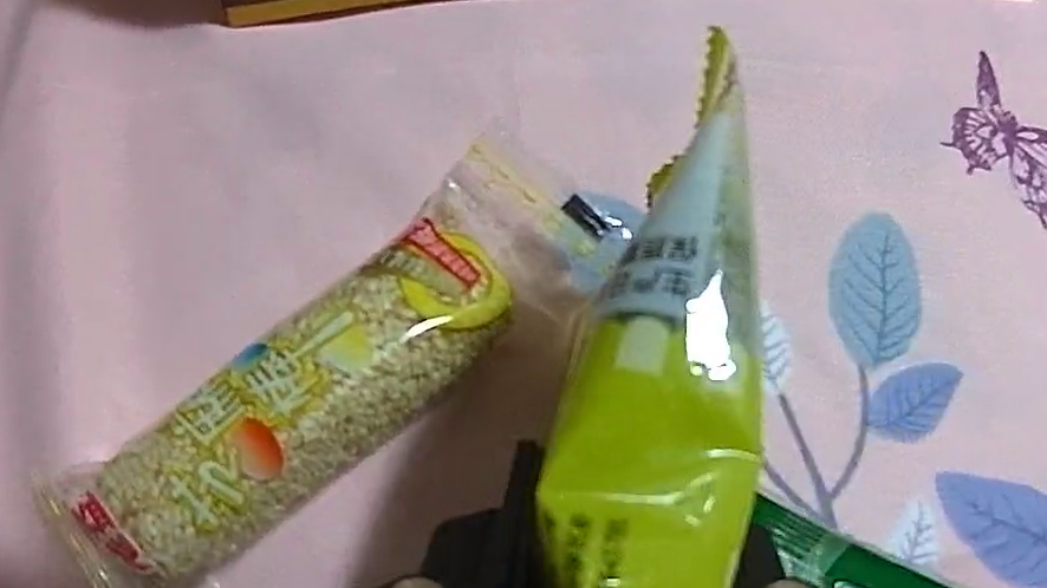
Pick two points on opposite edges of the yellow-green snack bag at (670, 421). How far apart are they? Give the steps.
Physical size ~ 2.5 cm
Endpoints: (556, 418), (760, 425)
Apparent size = sqrt((760 - 556)**2 + (425 - 418)**2) = 204 px
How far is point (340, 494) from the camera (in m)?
0.133
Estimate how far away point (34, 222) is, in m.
0.144
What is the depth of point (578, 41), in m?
0.202
